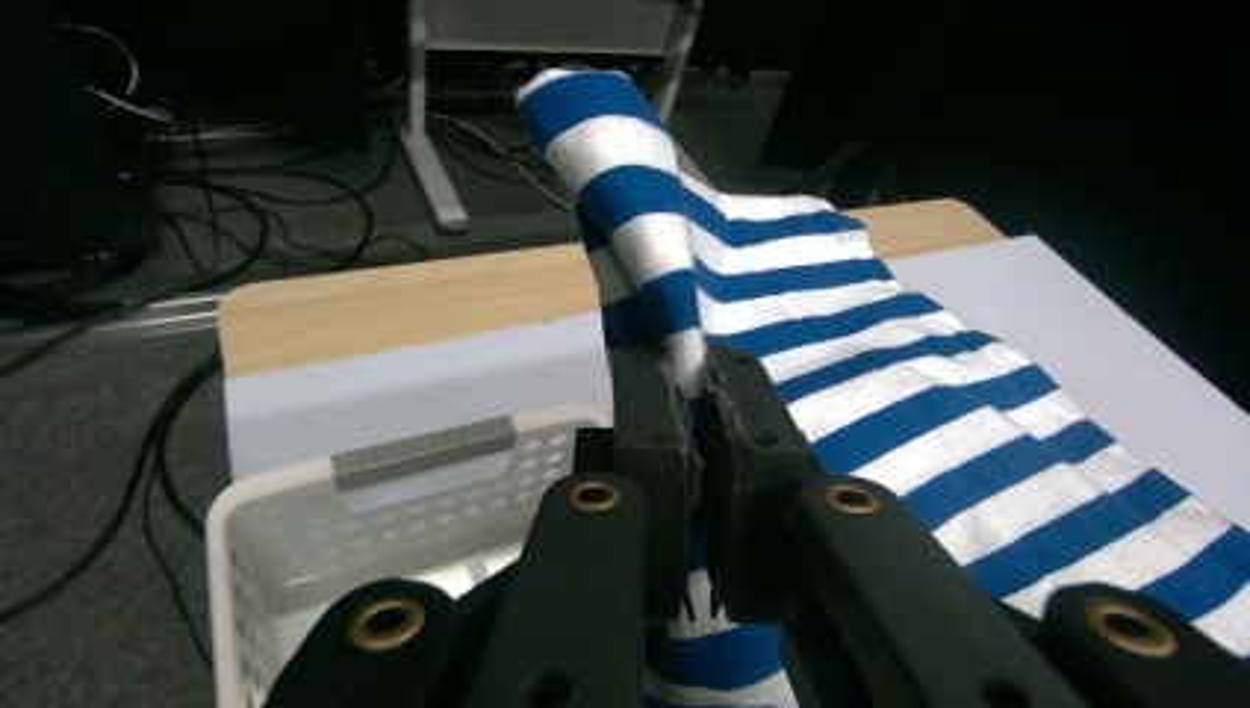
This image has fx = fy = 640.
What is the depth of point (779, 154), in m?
1.794
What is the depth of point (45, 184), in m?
1.045
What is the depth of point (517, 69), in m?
2.063
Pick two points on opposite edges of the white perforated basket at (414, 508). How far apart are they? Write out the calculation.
True size: about 16.9 cm
Edges: (213, 612), (585, 407)
Apparent size = sqrt((585 - 213)^2 + (612 - 407)^2) = 425 px
